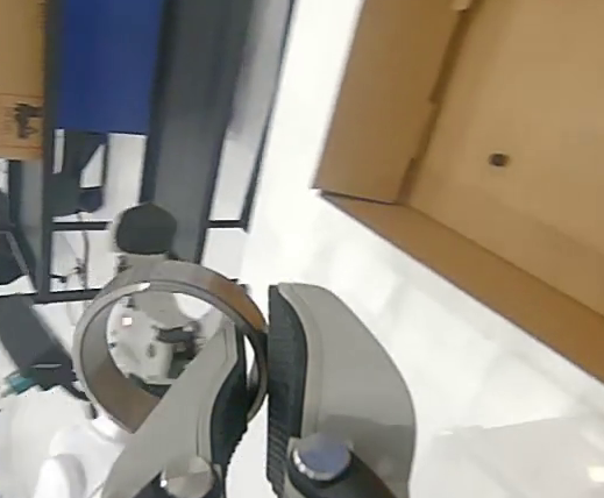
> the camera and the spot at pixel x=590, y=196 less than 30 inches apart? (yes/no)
Yes
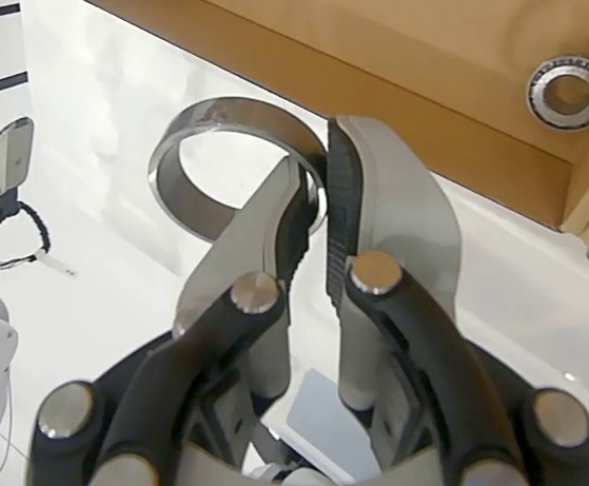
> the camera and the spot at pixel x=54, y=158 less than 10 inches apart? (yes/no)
No
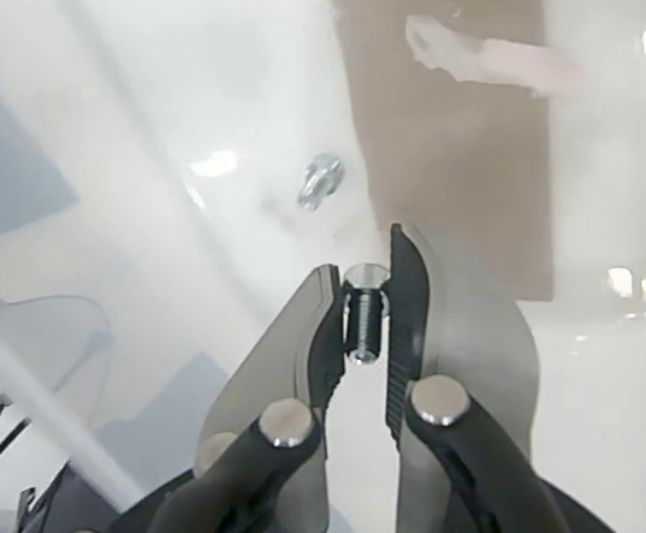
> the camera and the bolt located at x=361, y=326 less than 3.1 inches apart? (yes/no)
No
